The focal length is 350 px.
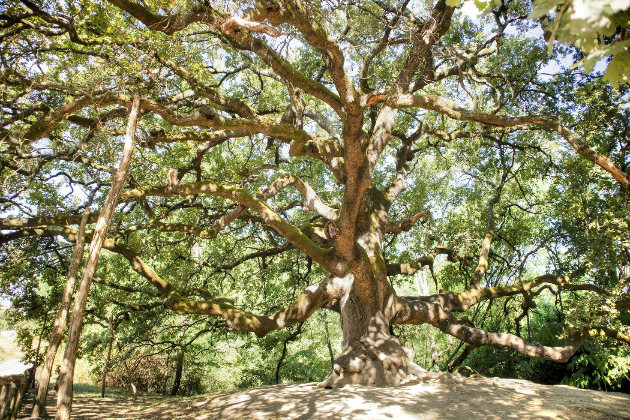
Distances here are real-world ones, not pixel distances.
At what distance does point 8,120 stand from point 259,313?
8994mm

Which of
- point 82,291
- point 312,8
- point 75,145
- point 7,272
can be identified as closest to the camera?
point 82,291

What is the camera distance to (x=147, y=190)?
18.6 feet

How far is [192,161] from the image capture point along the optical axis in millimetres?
7863

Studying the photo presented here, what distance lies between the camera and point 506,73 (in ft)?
26.9

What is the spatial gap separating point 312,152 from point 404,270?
3.71m

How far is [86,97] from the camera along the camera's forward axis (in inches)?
182

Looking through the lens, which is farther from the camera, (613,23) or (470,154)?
(470,154)

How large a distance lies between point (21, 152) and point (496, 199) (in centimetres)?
943

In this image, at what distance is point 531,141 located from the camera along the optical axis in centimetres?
841

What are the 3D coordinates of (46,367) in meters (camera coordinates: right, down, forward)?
(-3.51, 2.05, 4.60)

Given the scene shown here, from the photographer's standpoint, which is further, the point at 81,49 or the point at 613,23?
the point at 81,49

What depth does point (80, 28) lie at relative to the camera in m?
6.20

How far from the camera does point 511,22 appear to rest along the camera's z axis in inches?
298

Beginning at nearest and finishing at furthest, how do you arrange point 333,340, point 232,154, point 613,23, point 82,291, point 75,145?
point 613,23, point 82,291, point 75,145, point 232,154, point 333,340

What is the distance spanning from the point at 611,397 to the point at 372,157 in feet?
17.4

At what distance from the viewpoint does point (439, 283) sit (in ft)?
44.8

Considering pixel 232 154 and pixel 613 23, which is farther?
pixel 232 154

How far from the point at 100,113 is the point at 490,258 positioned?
1051 centimetres

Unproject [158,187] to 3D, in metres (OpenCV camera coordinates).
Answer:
(-2.49, -0.37, 5.63)

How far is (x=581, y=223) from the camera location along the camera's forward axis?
6.87 m

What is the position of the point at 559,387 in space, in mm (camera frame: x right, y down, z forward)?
(4426, 3203, 6375)

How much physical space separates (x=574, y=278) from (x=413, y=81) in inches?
228
